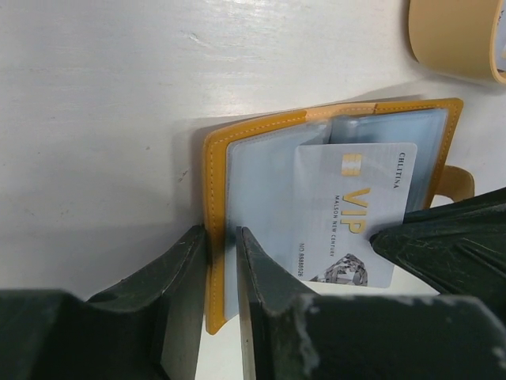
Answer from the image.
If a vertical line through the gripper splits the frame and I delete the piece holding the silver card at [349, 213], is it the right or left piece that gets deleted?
Right

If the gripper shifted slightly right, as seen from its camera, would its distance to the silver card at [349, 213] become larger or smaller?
Smaller

